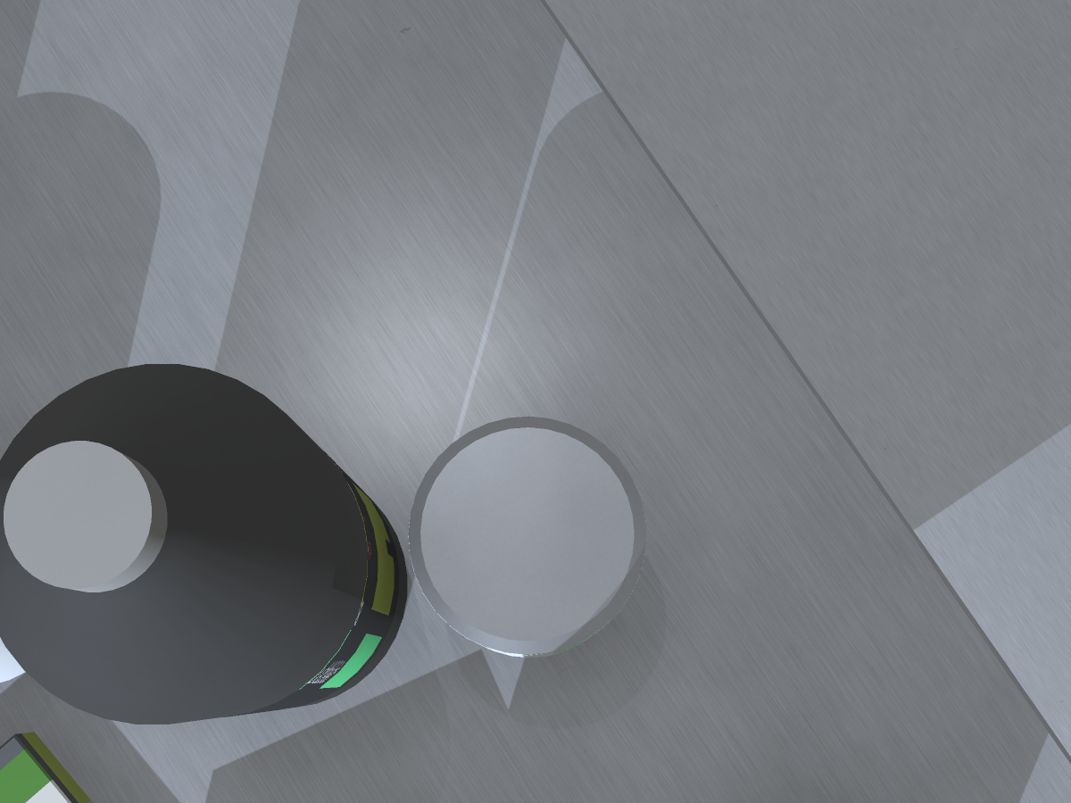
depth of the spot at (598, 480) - 58 centimeters
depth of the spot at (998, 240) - 167 centimeters
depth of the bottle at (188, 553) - 41 centimeters
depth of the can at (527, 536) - 58 centimeters
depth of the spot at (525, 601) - 58 centimeters
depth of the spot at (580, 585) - 58 centimeters
